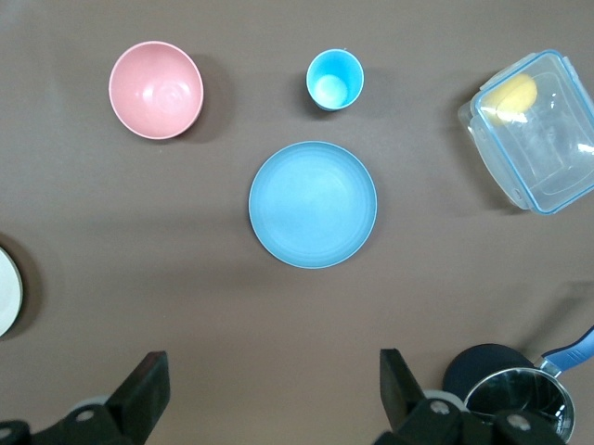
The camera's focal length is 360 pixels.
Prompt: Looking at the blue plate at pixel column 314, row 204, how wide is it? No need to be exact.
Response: That'd be about 20 cm.

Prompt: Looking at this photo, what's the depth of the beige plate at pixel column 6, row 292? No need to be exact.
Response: The camera is 58 cm from the beige plate at pixel column 6, row 292.

